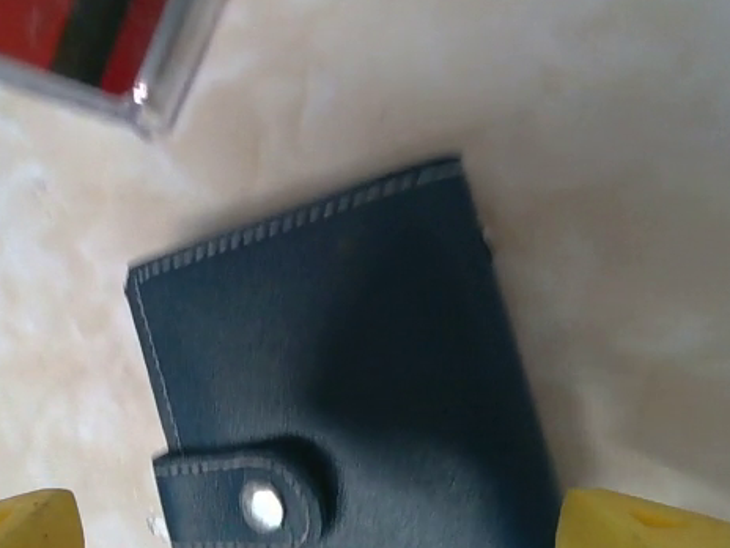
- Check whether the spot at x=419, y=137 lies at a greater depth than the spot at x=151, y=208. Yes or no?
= No.
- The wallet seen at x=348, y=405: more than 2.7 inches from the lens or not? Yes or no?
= Yes.
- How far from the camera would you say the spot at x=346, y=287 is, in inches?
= 4.3
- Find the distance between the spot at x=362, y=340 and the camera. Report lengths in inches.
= 4.3
